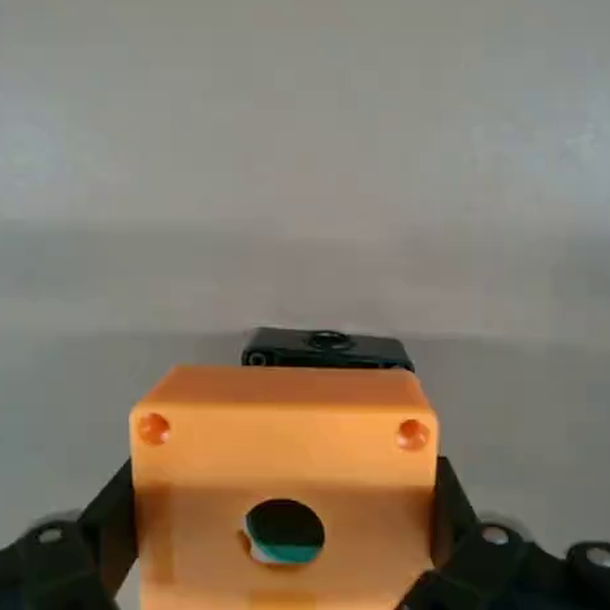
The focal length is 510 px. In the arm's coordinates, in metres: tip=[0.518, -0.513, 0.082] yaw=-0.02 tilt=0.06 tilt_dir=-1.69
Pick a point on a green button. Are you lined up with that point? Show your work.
Green button: pixel (285, 550)
Going straight down, the gripper lands at: (291, 468)
Gap right in the picture: about 0.001 m
Gap up in the picture: about -0.008 m
Picture right, in the arm's axes = (cos(yaw), sin(yaw)) = (cos(-0.02), sin(-0.02)) = (1.000, -0.020)
Picture up, in the arm's axes = (-sin(yaw), cos(yaw)) = (0.020, 1.000)
Move = gap right * picture right + gap up * picture up = 0.001 * (1.000, -0.020) + (-0.008) * (0.020, 1.000) = (0.001, -0.008) m
New position = tip + move = (0.518, -0.513) + (0.001, -0.008) = (0.519, -0.521) m
Distance to move = sqrt(0.001^2 + (-0.008)^2) = 0.008 m
Lined up (within 0.02 m)? 0.008 < 0.02, so yes
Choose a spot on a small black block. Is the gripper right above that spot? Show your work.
Small black block: pixel (328, 350)
Going straight down, the gripper lands at: (291, 468)
Gap right in the picture: about 0.012 m
Gap up in the picture: about 0.022 m
Picture right, in the arm's axes = (cos(yaw), sin(yaw)) = (cos(-0.02), sin(-0.02)) = (1.000, -0.020)
Picture up, in the arm's axes = (-sin(yaw), cos(yaw)) = (0.020, 1.000)
Move = gap right * picture right + gap up * picture up = 0.012 * (1.000, -0.020) + 0.022 * (0.020, 1.000) = (0.012, 0.022) m
New position = tip + move = (0.518, -0.513) + (0.012, 0.022) = (0.530, -0.491) m
Distance to move = sqrt(0.012^2 + 0.022^2) = 0.025 m
Lined up (within 0.02 m)? 0.025 >= 0.02, so no
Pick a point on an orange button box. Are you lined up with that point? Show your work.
Orange button box: pixel (285, 487)
Going straight down, the gripper lands at: (291, 468)
Gap right in the picture: about 0.001 m
Gap up in the picture: about 0.011 m (measured parallel to the ground, though from here the point appears below the landing spot)
Picture right, in the arm's axes = (cos(yaw), sin(yaw)) = (cos(-0.02), sin(-0.02)) = (1.000, -0.020)
Picture up, in the arm's axes = (-sin(yaw), cos(yaw)) = (0.020, 1.000)
Move = gap right * picture right + gap up * picture up = 0.001 * (1.000, -0.020) + 0.011 * (0.020, 1.000) = (0.001, 0.011) m
New position = tip + move = (0.518, -0.513) + (0.001, 0.011) = (0.519, -0.502) m
Distance to move = sqrt(0.001^2 + 0.011^2) = 0.011 m
Lined up (within 0.02 m)? 0.011 < 0.02, so yes
